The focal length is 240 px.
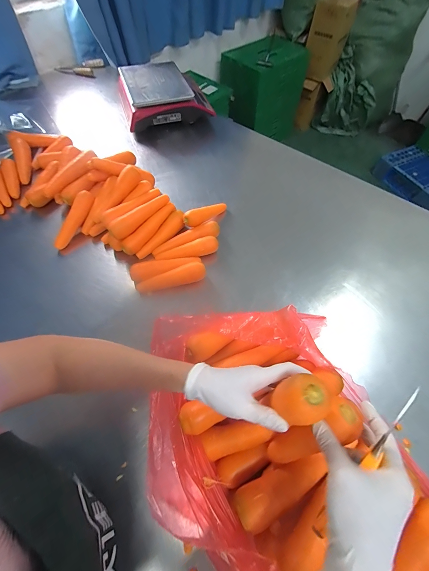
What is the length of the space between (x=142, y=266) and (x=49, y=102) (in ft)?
3.267

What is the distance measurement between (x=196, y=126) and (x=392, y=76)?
81.68 inches

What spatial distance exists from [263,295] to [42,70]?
1451mm

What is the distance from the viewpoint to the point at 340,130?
220.4cm

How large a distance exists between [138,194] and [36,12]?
1.047 m

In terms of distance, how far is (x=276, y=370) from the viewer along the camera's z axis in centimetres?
28.7

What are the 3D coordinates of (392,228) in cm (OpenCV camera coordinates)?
(50.3, -16.2, 67.9)

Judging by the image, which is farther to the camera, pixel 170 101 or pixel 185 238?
pixel 170 101

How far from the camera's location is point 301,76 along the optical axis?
70.16 inches

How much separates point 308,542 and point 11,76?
1655 mm

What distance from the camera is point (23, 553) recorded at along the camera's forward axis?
17.3 cm

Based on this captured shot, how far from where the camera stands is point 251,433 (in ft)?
1.237

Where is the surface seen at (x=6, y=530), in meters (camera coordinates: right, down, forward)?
(-0.150, 0.177, 0.174)

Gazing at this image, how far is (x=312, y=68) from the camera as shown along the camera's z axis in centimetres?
177.5

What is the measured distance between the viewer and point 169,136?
891mm

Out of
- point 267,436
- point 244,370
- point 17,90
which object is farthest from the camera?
point 17,90

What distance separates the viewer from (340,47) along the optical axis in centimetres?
174.4

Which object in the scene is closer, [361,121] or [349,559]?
[349,559]

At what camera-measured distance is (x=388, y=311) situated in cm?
57.6

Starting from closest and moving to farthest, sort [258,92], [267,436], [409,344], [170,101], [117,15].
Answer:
[267,436] → [409,344] → [170,101] → [117,15] → [258,92]

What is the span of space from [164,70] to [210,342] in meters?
1.011

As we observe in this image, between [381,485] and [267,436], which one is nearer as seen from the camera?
[381,485]

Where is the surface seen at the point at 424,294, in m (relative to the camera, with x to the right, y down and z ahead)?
(0.521, 0.023, 0.596)
